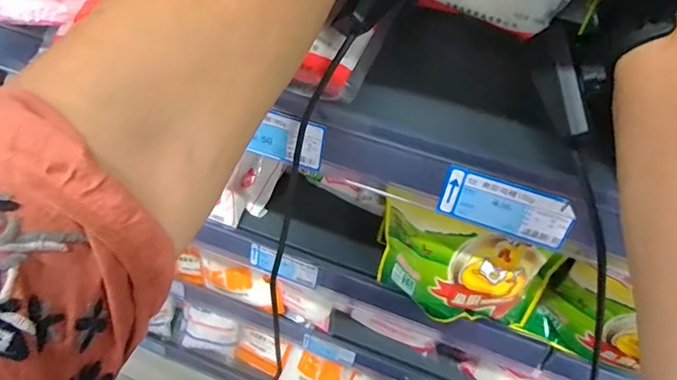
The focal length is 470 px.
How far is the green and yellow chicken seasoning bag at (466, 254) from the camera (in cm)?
43.0
